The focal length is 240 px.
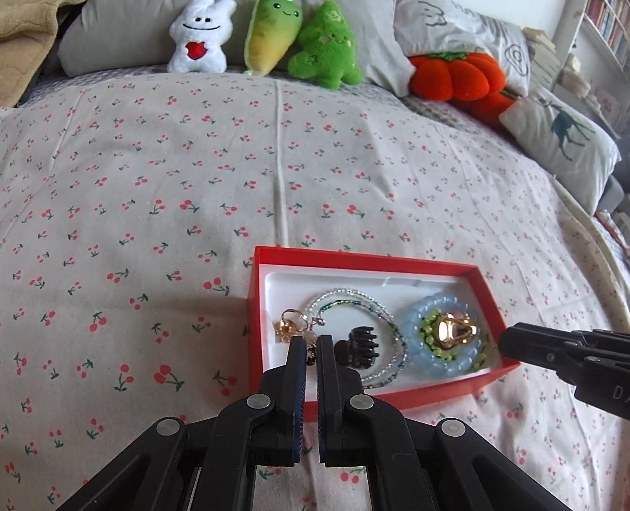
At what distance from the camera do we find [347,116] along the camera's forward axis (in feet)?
1.226

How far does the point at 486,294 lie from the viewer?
20.1cm

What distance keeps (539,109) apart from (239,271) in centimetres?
90.0

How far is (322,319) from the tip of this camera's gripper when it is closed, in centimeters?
4.0

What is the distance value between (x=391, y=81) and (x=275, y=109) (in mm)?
484

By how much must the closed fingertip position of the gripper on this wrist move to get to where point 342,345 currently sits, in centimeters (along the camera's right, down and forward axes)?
(1.6, 1.2, 3.0)

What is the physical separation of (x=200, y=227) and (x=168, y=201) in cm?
4.7

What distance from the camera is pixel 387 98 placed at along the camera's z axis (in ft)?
1.963

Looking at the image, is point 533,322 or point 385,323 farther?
point 533,322

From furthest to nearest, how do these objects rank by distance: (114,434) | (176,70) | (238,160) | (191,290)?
(176,70)
(238,160)
(191,290)
(114,434)

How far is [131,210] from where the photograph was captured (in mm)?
220

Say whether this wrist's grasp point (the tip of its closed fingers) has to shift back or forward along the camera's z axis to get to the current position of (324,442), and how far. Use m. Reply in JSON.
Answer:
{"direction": "back", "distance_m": 0.065}

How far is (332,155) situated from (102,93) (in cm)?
35.1

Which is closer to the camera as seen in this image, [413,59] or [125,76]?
[125,76]

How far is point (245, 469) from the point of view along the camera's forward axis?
0.052 meters

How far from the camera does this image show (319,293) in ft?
0.592

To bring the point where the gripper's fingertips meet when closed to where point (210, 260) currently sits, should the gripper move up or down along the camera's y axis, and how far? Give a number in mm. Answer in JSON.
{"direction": "up", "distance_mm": 38}

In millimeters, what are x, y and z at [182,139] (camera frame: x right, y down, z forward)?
(-155, -147, 290)

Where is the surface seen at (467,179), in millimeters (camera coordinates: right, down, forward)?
(246, -138, 406)

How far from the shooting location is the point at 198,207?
0.240m

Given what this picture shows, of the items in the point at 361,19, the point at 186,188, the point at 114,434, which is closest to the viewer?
the point at 114,434

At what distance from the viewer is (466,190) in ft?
1.300

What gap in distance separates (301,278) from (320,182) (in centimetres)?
15.7

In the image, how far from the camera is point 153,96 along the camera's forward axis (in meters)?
0.296

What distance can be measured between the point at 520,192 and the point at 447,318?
416 millimetres

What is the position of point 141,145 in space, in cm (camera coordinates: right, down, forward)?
(-20.2, -13.9, 27.2)

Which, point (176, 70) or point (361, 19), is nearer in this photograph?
point (176, 70)
